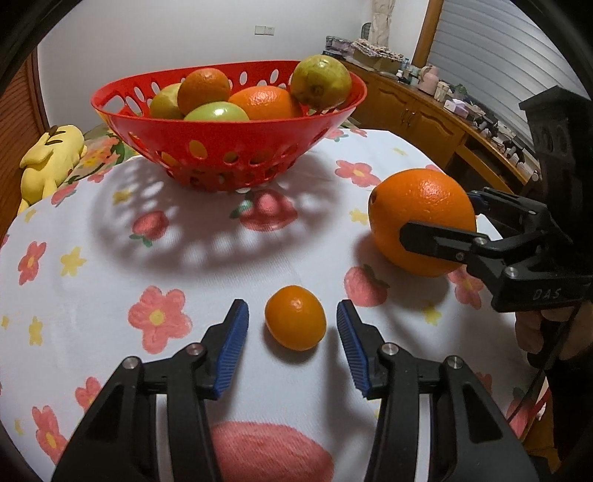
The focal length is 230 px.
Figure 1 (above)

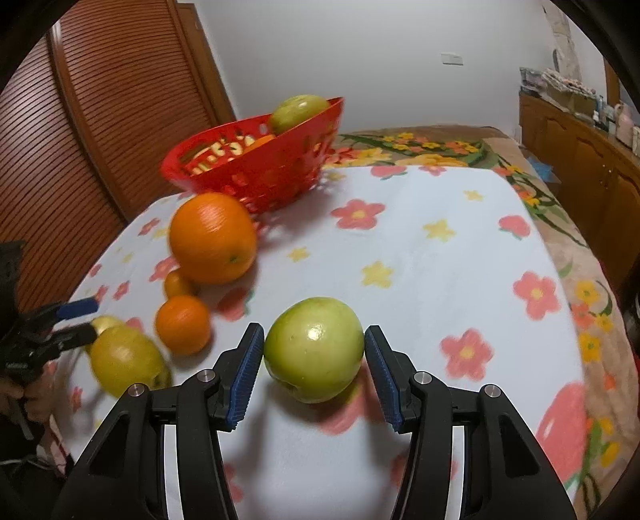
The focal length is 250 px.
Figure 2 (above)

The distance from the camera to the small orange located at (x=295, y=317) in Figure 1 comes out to 10.5cm.
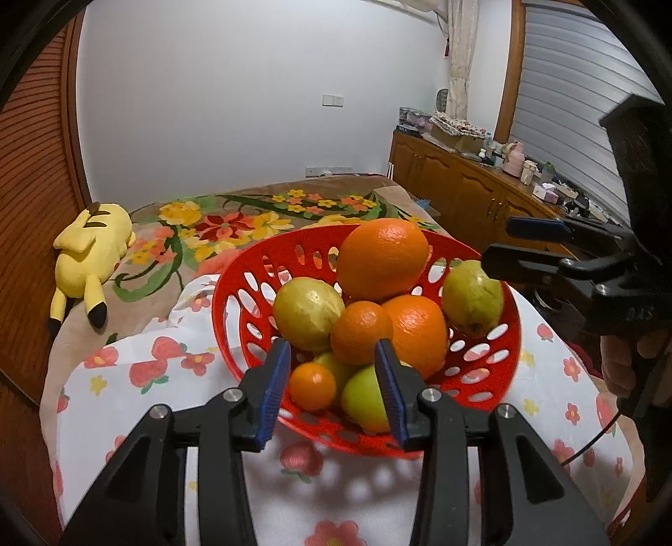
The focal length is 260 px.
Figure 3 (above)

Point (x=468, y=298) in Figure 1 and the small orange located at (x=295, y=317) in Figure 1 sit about 17.3cm from each other.
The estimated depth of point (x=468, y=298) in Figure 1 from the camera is 16.3cm.
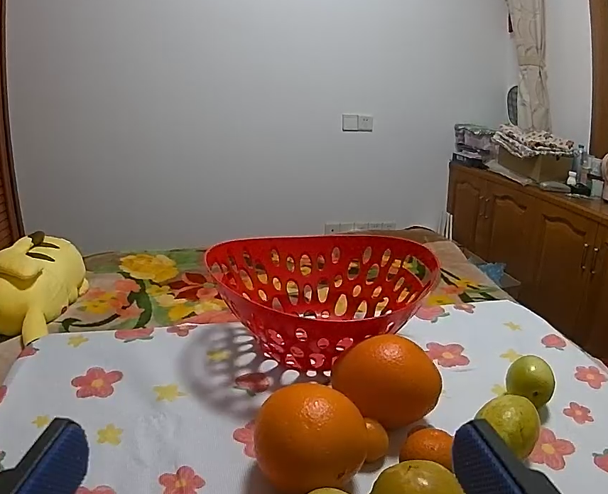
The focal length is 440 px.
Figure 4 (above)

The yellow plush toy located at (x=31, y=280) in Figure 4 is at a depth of 88.7cm.
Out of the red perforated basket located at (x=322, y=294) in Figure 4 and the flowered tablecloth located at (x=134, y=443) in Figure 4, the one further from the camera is the red perforated basket.
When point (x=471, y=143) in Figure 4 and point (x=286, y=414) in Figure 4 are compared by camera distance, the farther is point (x=471, y=143) in Figure 4.
